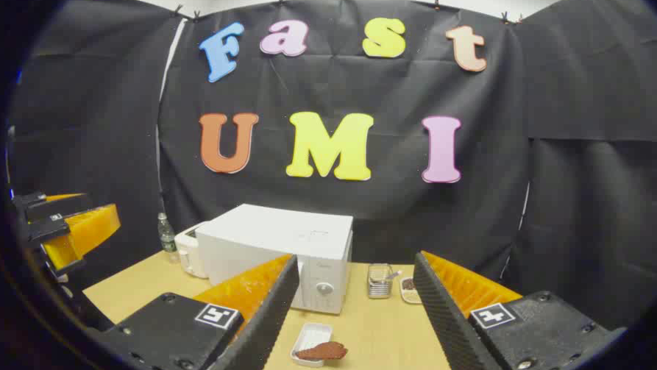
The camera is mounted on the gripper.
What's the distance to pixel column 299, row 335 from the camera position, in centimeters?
46.9 centimeters or so.

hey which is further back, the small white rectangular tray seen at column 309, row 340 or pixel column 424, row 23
That would be pixel column 424, row 23.

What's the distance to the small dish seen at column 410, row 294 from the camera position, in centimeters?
Depth: 64.9 centimeters.

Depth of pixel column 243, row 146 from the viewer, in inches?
The camera is 41.4 inches from pixel column 243, row 146.

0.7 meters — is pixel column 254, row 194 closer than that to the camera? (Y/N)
N

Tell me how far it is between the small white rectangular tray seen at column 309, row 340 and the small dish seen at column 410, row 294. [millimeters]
Straight line: 361 millimeters.

